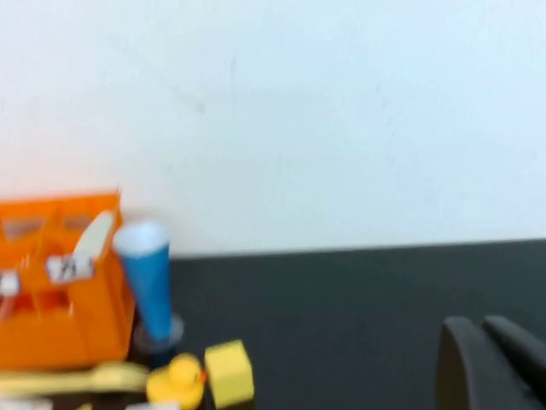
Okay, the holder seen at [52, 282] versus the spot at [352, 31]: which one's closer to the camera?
The holder seen at [52, 282].
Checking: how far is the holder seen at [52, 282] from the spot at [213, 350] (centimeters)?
17 centimeters.
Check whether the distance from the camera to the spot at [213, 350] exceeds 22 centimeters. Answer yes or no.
Yes.
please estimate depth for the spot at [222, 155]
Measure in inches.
26 inches.
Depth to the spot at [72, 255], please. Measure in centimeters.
49 centimeters.
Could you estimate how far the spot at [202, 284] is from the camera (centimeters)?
66 centimeters.
